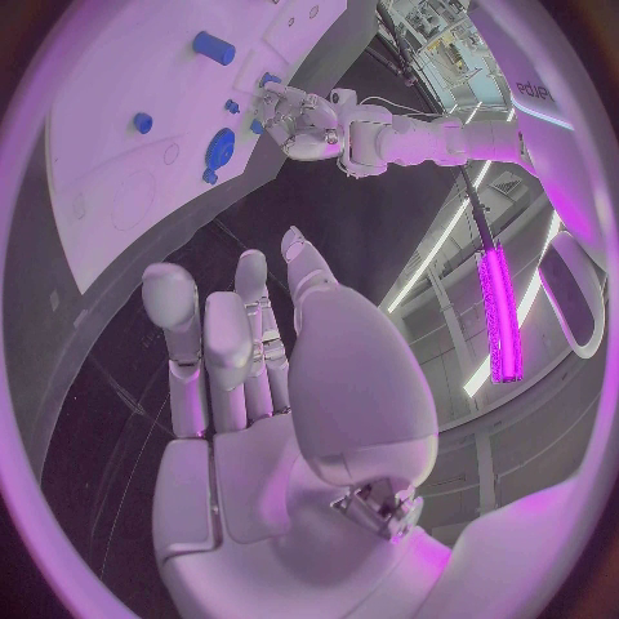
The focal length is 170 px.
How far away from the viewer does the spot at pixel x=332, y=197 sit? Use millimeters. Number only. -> 996
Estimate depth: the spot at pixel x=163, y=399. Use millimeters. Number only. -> 525
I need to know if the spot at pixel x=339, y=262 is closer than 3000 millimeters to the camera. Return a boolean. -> True
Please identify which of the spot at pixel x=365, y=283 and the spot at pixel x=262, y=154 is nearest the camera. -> spot at pixel x=262, y=154
